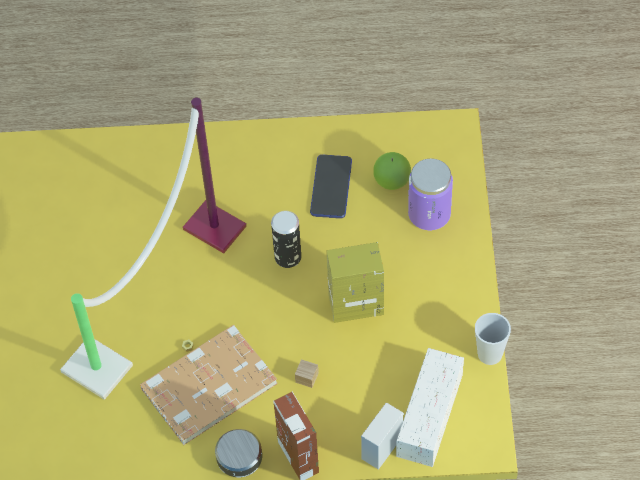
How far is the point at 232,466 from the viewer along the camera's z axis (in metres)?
3.261

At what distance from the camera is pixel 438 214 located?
3.504 meters

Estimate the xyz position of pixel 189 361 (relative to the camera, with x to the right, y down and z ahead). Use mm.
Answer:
(-246, 229, 3395)

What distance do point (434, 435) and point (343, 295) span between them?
32.2cm

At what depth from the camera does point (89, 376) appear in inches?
133.44

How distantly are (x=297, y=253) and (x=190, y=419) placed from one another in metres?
0.395

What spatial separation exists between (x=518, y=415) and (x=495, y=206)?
0.580 m

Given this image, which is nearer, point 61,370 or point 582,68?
point 61,370

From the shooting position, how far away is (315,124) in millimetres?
3699

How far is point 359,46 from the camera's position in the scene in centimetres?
477.4

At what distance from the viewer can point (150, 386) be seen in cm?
337.0

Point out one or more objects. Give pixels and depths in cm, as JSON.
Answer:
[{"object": "can", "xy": [286, 239], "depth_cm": 342.4}]

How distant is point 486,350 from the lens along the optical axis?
3337mm

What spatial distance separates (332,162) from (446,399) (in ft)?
1.997

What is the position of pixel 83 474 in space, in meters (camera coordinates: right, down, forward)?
(-0.434, 0.430, 3.300)

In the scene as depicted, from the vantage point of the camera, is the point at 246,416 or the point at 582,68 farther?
the point at 582,68

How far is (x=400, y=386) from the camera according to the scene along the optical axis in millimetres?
3376
